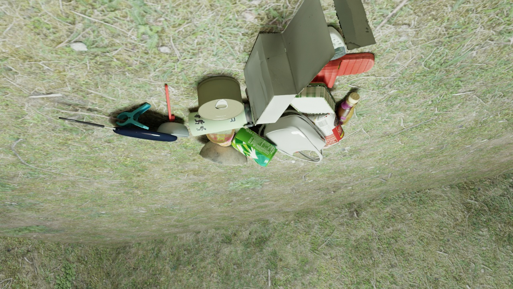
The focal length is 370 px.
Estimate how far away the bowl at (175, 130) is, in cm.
120.2
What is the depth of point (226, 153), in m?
1.317
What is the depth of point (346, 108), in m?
1.198
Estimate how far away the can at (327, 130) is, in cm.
122.9
